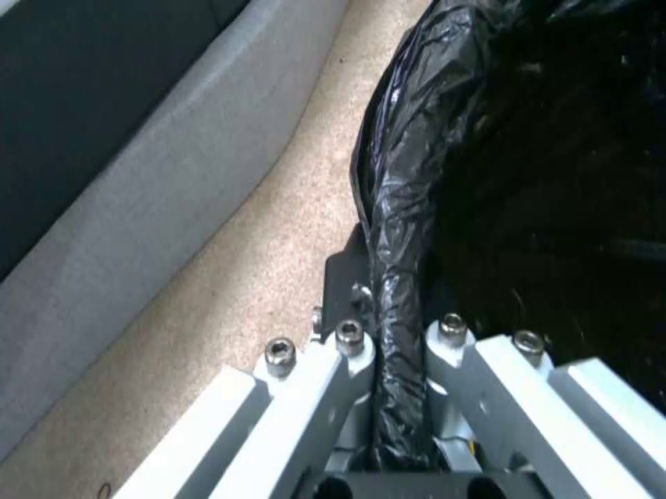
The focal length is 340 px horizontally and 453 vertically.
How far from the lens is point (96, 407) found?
44.0 centimetres

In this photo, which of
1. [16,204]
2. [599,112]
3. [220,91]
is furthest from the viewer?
[220,91]

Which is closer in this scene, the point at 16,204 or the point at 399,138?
the point at 399,138

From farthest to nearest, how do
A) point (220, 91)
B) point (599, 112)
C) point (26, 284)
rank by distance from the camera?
point (220, 91), point (26, 284), point (599, 112)

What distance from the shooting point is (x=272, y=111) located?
57.0cm

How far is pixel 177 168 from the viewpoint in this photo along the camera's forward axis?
45.1cm

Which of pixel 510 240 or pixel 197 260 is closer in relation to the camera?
pixel 510 240

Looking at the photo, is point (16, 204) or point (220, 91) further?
point (220, 91)

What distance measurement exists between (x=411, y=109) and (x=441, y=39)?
2.6 cm

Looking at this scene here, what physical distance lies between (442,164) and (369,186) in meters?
0.026

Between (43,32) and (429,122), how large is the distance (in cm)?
34.3

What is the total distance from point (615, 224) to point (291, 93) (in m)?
0.521

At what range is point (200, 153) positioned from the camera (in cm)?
47.1

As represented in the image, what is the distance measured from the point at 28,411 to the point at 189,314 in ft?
0.681

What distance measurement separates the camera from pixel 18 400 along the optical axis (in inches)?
16.00

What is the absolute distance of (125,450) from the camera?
410 millimetres

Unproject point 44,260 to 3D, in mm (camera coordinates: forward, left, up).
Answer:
(363, 313, -7)

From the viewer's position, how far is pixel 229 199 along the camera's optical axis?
54.8 centimetres

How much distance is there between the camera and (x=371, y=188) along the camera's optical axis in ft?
0.391

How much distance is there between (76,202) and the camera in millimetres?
363

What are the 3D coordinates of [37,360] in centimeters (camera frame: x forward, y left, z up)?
(40.4, 35.7, -9.9)

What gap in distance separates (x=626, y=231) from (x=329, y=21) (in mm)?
669

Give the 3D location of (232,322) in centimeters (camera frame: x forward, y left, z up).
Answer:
(46.4, 13.6, -7.4)
